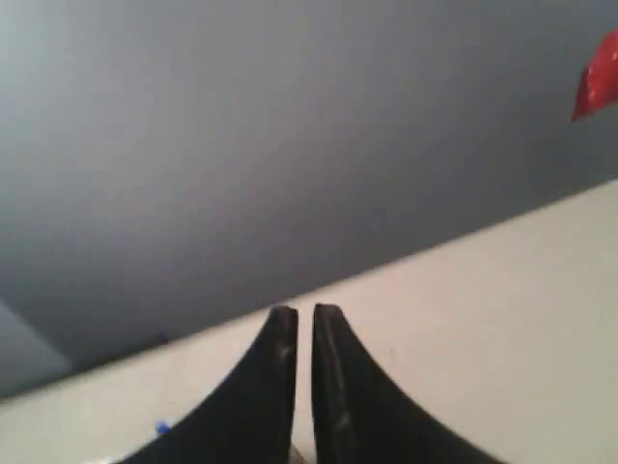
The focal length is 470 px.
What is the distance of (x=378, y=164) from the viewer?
2.580 ft

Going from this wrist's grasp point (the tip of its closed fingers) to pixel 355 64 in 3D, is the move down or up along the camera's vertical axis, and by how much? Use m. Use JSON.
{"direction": "up", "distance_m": 0.249}

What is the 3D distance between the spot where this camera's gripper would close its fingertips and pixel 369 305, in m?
0.556

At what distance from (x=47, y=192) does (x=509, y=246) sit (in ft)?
2.348

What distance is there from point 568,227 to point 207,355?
0.540 meters

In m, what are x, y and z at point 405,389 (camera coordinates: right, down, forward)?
(0.105, 0.191, 0.516)

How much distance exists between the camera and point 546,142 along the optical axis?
76.8 centimetres

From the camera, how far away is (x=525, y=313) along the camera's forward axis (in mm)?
528

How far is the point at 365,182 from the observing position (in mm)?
802

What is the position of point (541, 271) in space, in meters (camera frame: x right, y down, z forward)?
(0.277, 0.071, 0.570)

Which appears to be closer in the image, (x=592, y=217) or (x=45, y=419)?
(x=592, y=217)

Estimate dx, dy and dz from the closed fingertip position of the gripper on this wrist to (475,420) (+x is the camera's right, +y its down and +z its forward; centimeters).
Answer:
(15.8, 16.4, 33.0)

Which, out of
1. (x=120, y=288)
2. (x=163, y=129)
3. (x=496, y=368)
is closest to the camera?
(x=496, y=368)

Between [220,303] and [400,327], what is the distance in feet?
1.422

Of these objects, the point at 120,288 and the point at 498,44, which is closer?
the point at 498,44

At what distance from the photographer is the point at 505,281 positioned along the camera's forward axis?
0.582 metres

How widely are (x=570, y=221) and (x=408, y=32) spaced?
33.8 cm

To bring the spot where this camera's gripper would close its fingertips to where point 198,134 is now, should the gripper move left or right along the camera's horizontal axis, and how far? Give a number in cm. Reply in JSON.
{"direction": "left", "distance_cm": 17.1}

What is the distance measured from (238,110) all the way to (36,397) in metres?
0.638

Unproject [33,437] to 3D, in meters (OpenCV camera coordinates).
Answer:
(-0.431, 0.354, 0.753)

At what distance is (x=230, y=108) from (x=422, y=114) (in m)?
0.298

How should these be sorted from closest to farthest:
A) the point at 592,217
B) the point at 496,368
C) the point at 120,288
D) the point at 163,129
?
the point at 496,368 < the point at 592,217 < the point at 163,129 < the point at 120,288

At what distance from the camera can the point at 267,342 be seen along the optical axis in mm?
95

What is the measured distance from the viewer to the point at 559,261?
56.9 centimetres

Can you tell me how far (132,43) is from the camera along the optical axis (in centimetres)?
67.2

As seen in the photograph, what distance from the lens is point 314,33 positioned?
0.678m
